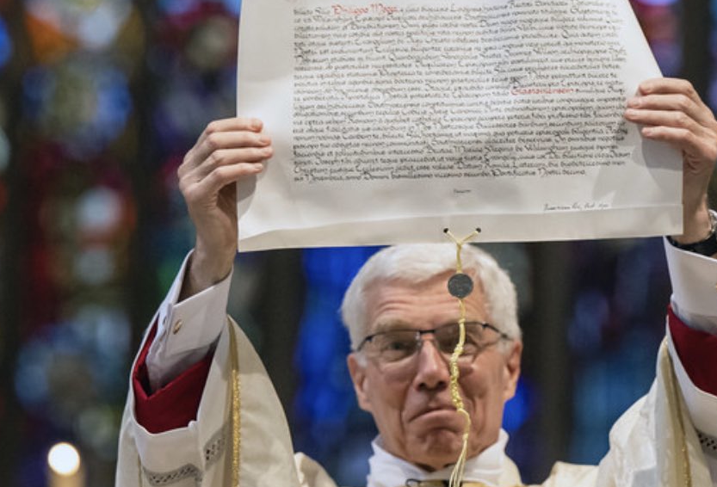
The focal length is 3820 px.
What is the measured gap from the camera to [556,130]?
6201 mm

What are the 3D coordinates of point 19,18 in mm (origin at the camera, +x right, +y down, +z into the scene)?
(-1083, -719, 12221)

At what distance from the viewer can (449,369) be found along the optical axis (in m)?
7.20

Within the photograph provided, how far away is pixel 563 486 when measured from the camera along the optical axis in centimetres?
749

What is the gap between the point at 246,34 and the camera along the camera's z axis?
6.24 m

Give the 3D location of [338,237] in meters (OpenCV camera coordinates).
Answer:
(-0.03, -0.01, 6.10)

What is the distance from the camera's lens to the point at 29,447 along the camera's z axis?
11.8 metres

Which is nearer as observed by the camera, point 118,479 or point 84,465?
point 118,479

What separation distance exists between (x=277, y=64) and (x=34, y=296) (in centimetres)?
576

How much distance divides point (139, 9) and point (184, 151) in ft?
1.60

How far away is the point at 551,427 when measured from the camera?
11.6m

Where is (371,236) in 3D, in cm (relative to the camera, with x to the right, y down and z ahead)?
(2, -1, 612)

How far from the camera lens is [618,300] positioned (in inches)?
471

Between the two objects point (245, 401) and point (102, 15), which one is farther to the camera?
point (102, 15)

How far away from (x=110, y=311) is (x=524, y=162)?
587cm

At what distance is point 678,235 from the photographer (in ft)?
20.8

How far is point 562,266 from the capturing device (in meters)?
11.8

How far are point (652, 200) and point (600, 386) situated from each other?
571 centimetres

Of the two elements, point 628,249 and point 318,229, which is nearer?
point 318,229

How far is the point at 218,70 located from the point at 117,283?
30.1 inches

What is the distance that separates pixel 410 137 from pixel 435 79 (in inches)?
5.0
